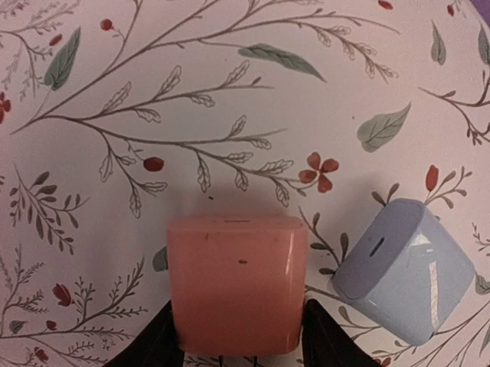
> If the gripper swept sideways toward the pale blue plug @ [402, 267], which of its sides, right or left, would the gripper reach last, as seen from the camera?
Right.
> Gust hitting the pale blue plug @ [402, 267] on its centre-facing side: would it move right or left in the photo?
Right.
